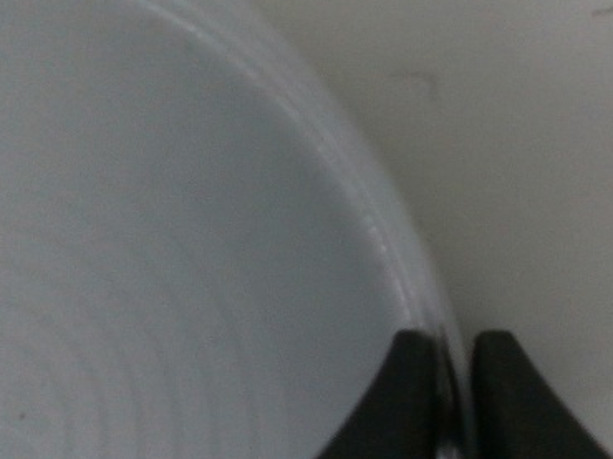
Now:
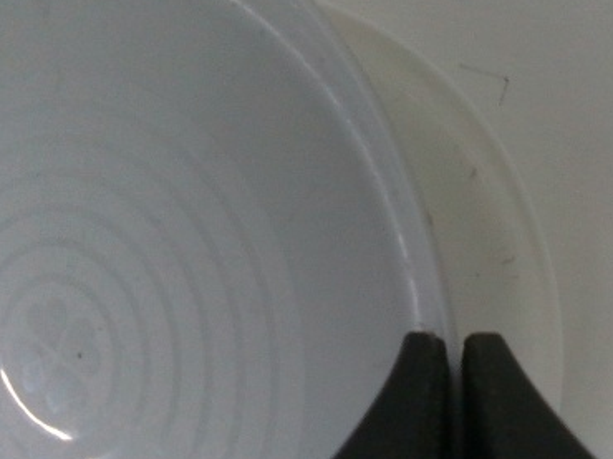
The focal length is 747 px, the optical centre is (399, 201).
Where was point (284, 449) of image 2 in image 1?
out of view
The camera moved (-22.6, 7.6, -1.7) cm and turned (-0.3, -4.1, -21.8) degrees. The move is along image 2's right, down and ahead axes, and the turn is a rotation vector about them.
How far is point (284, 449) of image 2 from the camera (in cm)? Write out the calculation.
Match in image 1: out of view, so can't triangulate
Depth by eye ≈ 14.1 cm
